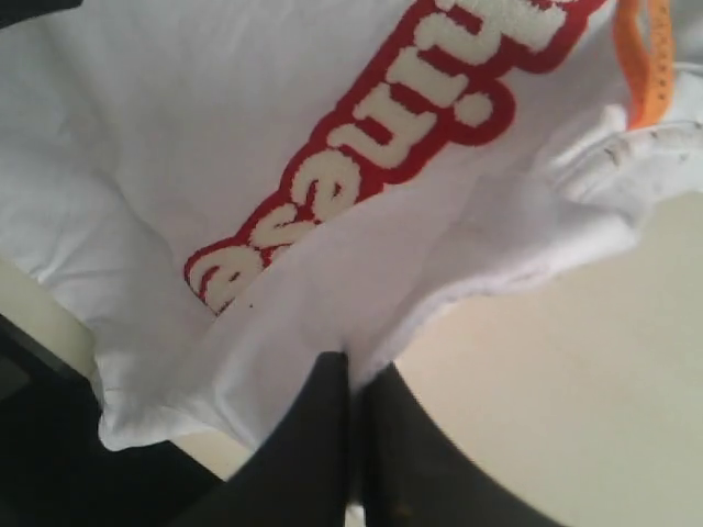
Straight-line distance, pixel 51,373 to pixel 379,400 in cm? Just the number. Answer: 33.1
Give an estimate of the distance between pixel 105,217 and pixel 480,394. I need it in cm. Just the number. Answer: 25.0
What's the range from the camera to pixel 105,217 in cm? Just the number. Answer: 34.5
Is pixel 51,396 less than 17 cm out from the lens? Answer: No.
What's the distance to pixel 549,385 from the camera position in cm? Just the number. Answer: 28.5
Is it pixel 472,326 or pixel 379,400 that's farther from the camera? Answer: pixel 472,326
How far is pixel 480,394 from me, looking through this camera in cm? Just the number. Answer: 29.3
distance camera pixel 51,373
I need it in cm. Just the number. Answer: 35.3
